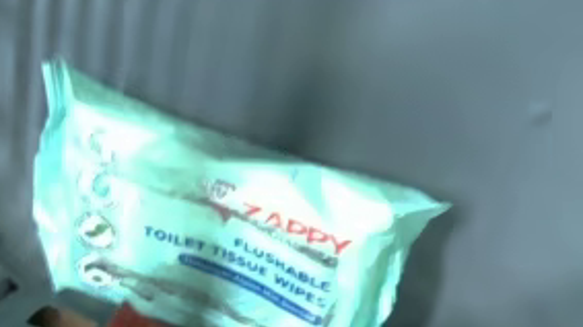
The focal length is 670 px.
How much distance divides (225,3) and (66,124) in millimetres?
58

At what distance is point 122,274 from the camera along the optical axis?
0.216 metres

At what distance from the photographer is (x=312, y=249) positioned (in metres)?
0.185

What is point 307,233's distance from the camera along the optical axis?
18.4 centimetres

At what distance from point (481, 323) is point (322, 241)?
62 millimetres

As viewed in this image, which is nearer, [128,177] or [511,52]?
[511,52]

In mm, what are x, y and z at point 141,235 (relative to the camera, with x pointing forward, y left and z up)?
(208, 44, -22)

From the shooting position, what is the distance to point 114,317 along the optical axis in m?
0.217

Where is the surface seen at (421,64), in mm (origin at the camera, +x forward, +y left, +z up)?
(189, -37, 28)

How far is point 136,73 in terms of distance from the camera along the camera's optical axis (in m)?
0.224

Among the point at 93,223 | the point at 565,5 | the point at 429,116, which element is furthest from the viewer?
the point at 93,223

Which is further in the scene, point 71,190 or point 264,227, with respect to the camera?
point 71,190

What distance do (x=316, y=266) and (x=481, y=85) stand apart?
6.8 centimetres

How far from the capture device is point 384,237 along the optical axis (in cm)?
17.8

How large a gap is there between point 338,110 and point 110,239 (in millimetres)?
80

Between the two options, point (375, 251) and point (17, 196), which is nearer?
point (375, 251)

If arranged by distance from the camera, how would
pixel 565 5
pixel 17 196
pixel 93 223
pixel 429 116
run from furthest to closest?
pixel 17 196 → pixel 93 223 → pixel 429 116 → pixel 565 5

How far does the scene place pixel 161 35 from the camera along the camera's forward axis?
21.7 cm

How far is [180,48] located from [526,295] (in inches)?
5.11

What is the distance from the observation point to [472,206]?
19.3cm

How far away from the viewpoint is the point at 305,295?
192 millimetres

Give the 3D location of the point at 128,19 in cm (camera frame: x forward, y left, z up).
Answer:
(22.0, 4.8, 4.3)
